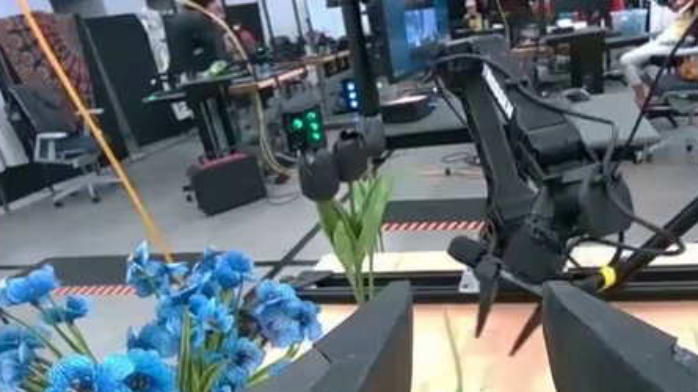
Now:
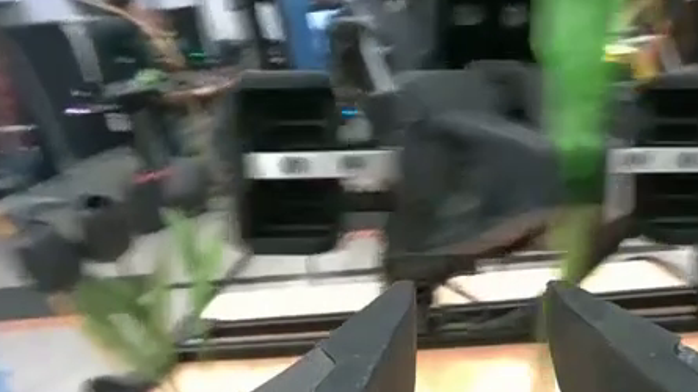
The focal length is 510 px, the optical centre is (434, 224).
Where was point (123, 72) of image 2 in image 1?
[197, 64]
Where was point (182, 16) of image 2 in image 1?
[244, 12]
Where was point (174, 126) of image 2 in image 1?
[235, 116]
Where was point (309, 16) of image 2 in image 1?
[406, 15]
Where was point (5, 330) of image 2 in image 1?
[83, 294]
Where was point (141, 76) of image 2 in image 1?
[213, 67]
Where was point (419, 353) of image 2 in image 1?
[510, 307]
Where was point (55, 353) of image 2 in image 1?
[129, 318]
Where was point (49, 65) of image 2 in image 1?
[125, 54]
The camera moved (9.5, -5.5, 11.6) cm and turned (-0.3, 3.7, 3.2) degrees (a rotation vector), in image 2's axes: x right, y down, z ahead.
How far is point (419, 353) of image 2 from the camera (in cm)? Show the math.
Same point in image 1: (510, 307)
Lens distortion: small
With the camera's turn undone = (510, 307) rotated by (0.3, -3.7, -3.2) degrees = (481, 300)
Disparity in x = 481 - 419 = 62 px
Pixels from centre = 481 - 434 = 47 px
Depth = (focal length · move right - pixels from centre · move ahead) / disparity = (510 · 9.5 - 47 · 11.6) / 62 = (4845 - 545.2) / 62 = 4299.8 / 62 = 69.4 cm
